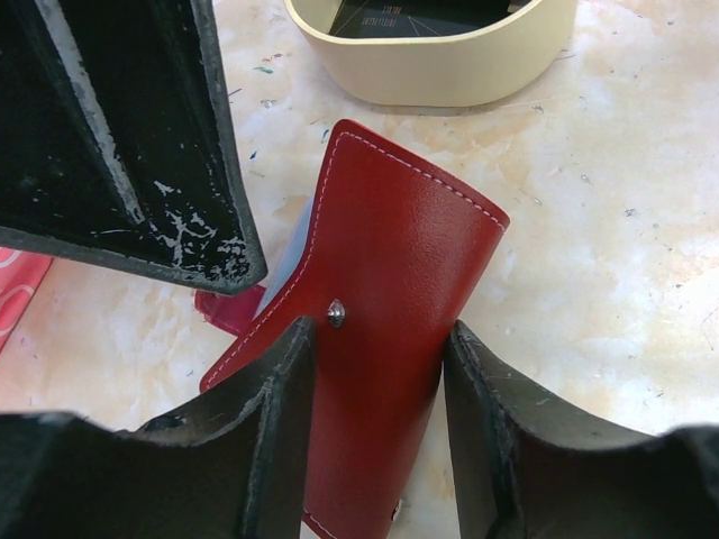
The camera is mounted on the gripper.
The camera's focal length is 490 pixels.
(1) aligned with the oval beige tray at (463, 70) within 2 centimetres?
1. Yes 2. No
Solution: 2
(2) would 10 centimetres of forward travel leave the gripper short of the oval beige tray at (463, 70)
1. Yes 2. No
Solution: 2
